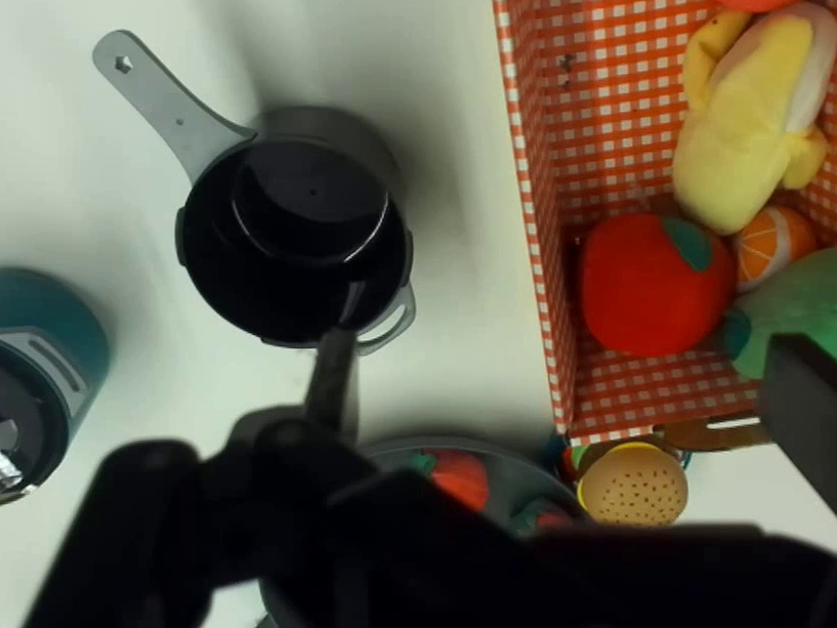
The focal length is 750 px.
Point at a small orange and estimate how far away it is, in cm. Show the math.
Position in the image: (775, 240)
Endpoints: (738, 261), (805, 219)
Apparent span = √((805 - 738)² + (261 - 219)²) = 79 px
Actual span ≈ 4.2 cm
Distance from the camera = focal length · actual span / apparent span = 750 · 4.2 / 79 = 39.9 cm
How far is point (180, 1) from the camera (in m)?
0.401
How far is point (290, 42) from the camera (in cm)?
41.0
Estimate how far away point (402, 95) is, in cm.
42.3
